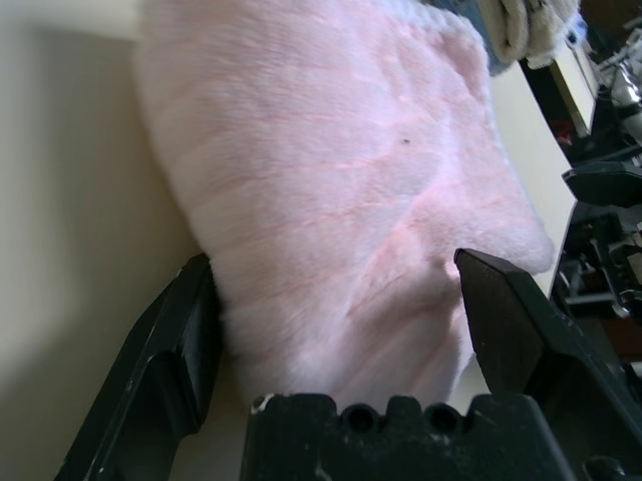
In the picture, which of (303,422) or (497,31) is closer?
(303,422)

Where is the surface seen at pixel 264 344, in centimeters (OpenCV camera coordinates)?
(-1.4, 2.5, 9.6)

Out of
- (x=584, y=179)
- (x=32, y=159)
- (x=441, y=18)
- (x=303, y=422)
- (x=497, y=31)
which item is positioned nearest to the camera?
(x=303, y=422)

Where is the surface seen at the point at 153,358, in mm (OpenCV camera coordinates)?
(-33, 23, 78)

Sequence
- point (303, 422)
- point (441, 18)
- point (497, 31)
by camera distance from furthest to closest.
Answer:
1. point (497, 31)
2. point (441, 18)
3. point (303, 422)

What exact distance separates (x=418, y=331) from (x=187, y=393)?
0.220 ft

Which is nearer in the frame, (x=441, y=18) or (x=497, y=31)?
(x=441, y=18)

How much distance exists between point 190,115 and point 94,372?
0.215 feet

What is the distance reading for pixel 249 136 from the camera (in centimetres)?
9.9

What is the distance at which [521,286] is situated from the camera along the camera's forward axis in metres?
0.099

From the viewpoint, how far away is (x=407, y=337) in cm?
11.6

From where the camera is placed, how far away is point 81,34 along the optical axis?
0.360 ft

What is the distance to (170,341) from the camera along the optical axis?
8.1cm

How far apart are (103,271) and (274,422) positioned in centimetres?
6.3

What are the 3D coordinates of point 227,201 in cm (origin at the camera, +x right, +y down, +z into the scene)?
(-2.3, -1.0, 9.8)

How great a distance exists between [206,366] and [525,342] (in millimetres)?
75

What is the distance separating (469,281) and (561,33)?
1.046ft

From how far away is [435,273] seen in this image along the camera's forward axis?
12.7cm

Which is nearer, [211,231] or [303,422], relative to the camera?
[303,422]

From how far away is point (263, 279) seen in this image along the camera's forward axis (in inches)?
3.82

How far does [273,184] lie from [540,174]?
0.403 meters

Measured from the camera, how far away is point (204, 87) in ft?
0.325

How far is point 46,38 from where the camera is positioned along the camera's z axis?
103mm
